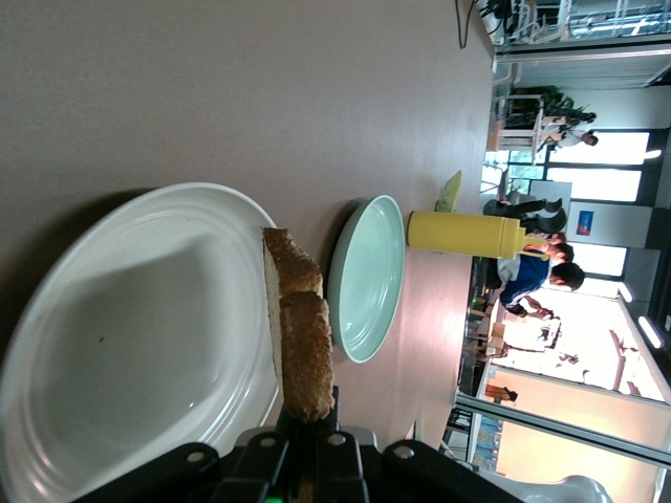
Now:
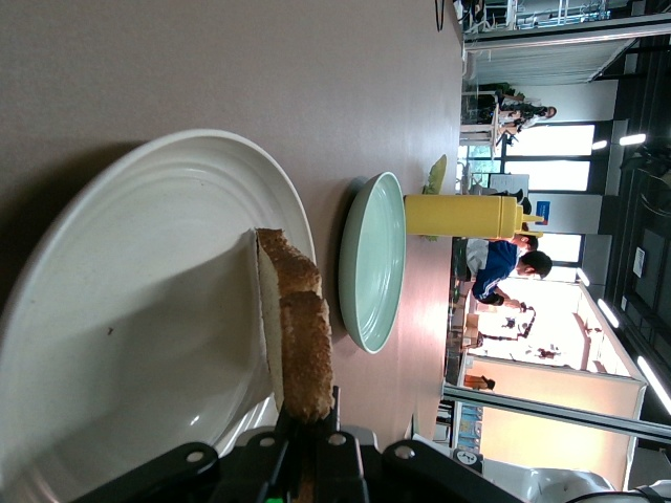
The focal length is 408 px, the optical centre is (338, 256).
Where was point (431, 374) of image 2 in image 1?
[440, 382]
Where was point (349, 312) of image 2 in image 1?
[335, 324]
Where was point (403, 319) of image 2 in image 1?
[405, 329]
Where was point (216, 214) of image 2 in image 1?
[201, 243]
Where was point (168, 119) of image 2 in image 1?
[161, 170]
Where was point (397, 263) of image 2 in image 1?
[395, 279]
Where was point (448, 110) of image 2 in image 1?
[472, 123]
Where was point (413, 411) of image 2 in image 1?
[416, 417]
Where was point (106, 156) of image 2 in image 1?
[107, 205]
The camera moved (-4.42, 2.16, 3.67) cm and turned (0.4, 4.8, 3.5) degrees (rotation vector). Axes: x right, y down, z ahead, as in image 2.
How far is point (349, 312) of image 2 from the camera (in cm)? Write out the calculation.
In image 1: (335, 324)
Lens distortion: small
Without the rotation = (335, 324) rotated by (-0.4, -4.8, -3.5) degrees = (305, 328)
Disparity in x = 305 - 349 = -44 px
Pixels from centre = 305 - 338 = -33 px
Depth = (focal length * move right - pixels from centre * move ahead) / disparity = (408 * (-4.42) - (-33) * 3.67) / (-44) = (-1803.36 - (-121.11)) / (-44) = -1682.25 / (-44) = 38.2 cm
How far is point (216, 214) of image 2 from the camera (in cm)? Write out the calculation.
In image 1: (201, 243)
Lens distortion: small
Without the rotation = (201, 243) rotated by (-0.4, -4.8, -3.5) degrees = (161, 255)
Disparity in x = 161 - 216 = -55 px
Pixels from centre = 161 - 338 = -177 px
Depth = (focal length * move right - pixels from centre * move ahead) / disparity = (408 * (-4.42) - (-177) * 3.67) / (-55) = (-1803.36 - (-649.59)) / (-55) = -1153.77 / (-55) = 21.0 cm
